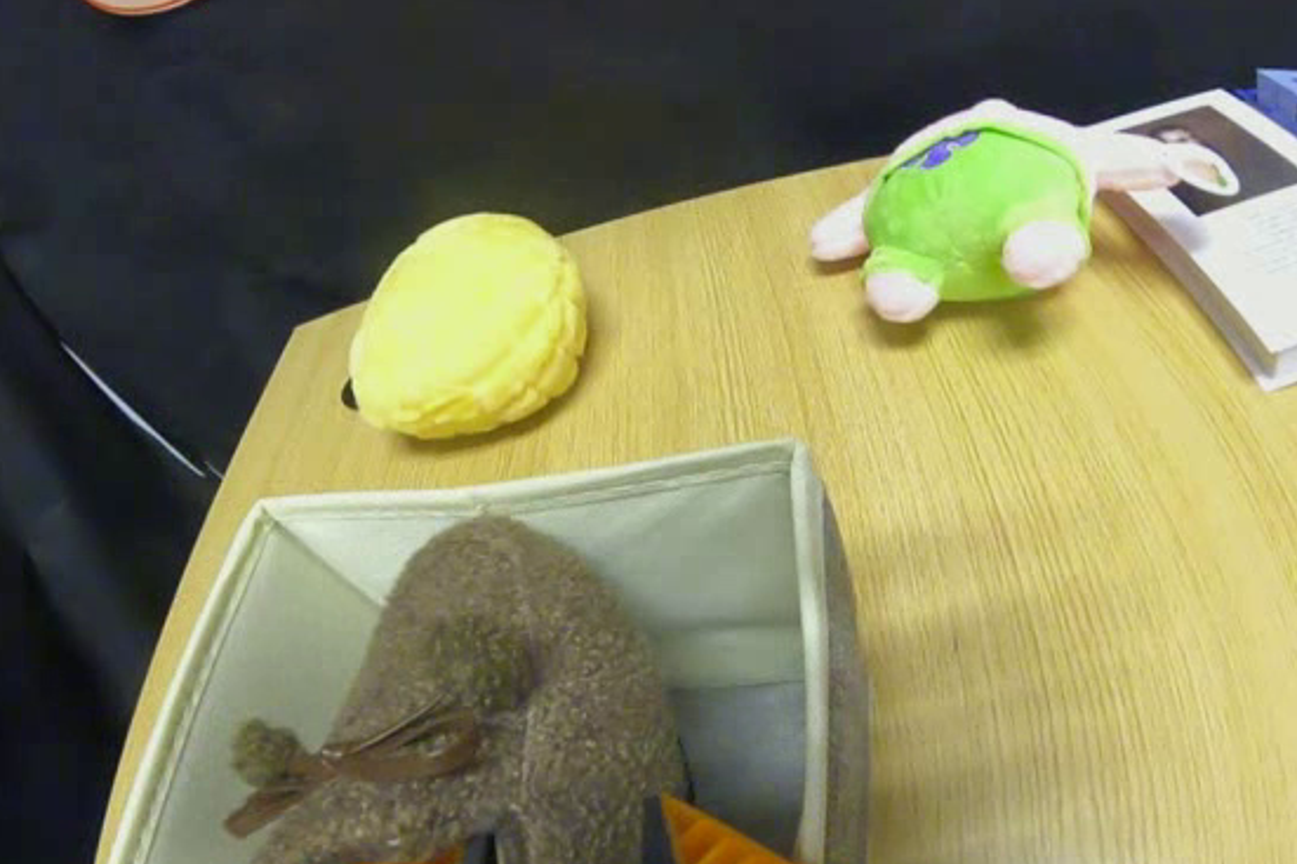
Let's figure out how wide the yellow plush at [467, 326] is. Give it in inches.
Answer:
6.0
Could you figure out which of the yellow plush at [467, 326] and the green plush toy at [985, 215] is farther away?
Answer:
yellow plush
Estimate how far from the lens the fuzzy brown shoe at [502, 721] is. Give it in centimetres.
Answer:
14.7
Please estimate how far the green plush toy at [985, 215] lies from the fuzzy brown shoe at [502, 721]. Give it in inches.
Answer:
13.5
